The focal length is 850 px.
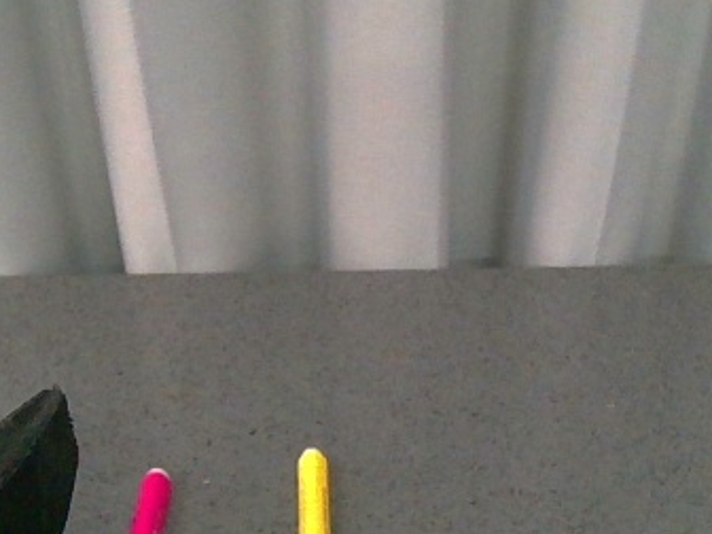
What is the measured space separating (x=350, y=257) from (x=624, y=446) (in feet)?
0.85

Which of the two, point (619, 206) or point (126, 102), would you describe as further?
point (619, 206)

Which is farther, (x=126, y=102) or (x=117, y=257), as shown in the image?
(x=117, y=257)

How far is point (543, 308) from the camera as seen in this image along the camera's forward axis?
610mm

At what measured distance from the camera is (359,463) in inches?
18.78

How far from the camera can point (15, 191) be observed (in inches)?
24.84

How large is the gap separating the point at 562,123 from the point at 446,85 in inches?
3.58

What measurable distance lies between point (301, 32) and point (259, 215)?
0.481 feet

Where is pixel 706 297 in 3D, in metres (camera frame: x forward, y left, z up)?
(0.620, -0.255, -0.022)

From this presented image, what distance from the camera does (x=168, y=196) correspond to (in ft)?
2.02

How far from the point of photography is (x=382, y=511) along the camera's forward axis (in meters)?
0.45

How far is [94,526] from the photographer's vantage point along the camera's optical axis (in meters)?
0.44

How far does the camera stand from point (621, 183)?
0.62m

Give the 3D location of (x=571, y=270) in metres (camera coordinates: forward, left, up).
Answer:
(0.651, -0.165, -0.002)

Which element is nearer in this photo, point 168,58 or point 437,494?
point 437,494

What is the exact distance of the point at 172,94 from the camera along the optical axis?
572 mm

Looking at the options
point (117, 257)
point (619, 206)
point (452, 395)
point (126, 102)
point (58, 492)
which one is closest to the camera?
point (58, 492)

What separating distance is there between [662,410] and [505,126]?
24.2cm

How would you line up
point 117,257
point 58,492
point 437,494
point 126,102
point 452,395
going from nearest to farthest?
point 58,492 < point 437,494 < point 452,395 < point 126,102 < point 117,257

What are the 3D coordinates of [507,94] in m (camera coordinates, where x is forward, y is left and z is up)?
(0.629, -0.113, 0.130)

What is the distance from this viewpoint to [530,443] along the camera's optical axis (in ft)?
1.61

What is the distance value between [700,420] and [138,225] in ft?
1.35

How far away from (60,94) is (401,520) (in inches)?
15.80
